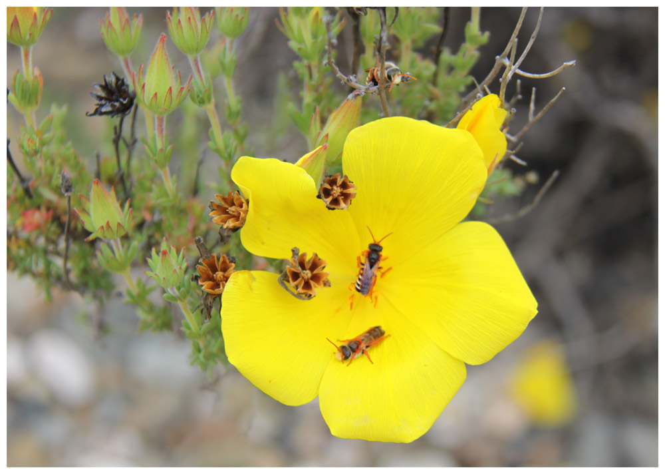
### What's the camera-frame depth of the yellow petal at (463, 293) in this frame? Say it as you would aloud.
twelve centimetres

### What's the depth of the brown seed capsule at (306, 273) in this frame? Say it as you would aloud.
twelve centimetres

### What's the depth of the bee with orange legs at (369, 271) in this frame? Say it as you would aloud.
twelve centimetres

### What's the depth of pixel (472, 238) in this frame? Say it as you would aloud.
twelve centimetres

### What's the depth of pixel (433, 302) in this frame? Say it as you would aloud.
thirteen centimetres

